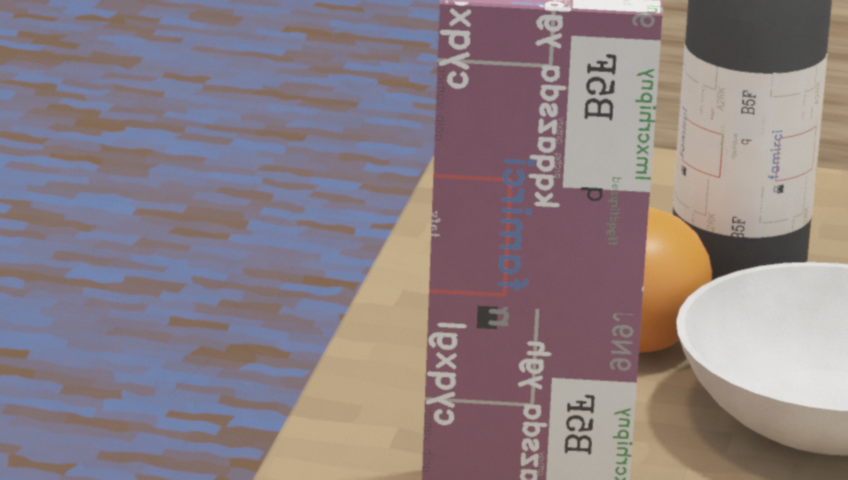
| point (716, 146) depth (from camera) | 1.34 m |
| depth separation point (564, 342) to point (769, 234) | 0.22 m |
| point (736, 170) distance to camera | 1.34 m |
| camera-to-point (543, 418) distance | 1.15 m |
| d_depth(point (695, 84), point (455, 411)) | 0.19 m |
| line length point (716, 146) to point (543, 418) | 0.23 m |
| point (695, 84) to point (769, 234) straight line | 0.07 m |
